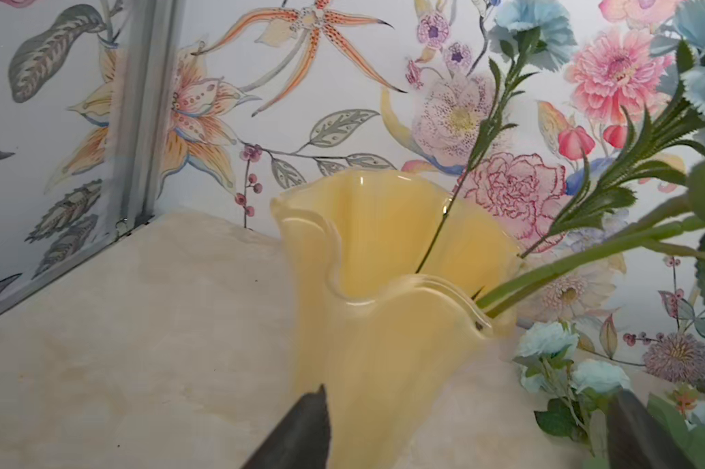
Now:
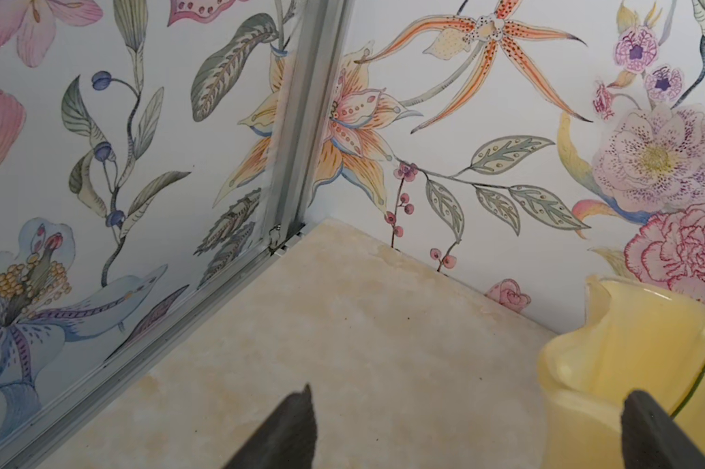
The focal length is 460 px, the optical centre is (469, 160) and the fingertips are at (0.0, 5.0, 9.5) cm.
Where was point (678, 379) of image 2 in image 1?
[421, 241]
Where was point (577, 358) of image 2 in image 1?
[309, 201]
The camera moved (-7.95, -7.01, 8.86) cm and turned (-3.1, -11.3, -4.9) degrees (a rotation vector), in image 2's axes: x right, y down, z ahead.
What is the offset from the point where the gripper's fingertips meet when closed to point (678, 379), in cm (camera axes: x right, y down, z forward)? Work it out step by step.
Match in image 1: (421, 241)
Lens distortion: small
With the camera's turn undone = (421, 241) rotated by (3.1, 11.3, 4.9) degrees = (506, 215)
Parallax in x = 506 - 678 = -172 px
Pixels from centre = 506 - 469 = 37 px
Depth = (focal length * move right - pixels from centre * move ahead) / parallax = (460 * (-7.95) - 37 * 8.86) / (-172) = (-3657 - 327.82) / (-172) = -3984.82 / (-172) = 23.2 cm
Right of the camera ≈ 10.6 cm
Down from the camera ≈ 10.4 cm
From the fingertips = (right, down, depth) - fingertips = (10.6, 10.4, 23.2) - (0.0, 5.0, 9.5) = (10.6, 5.4, 13.7) cm
Between the fingers? no
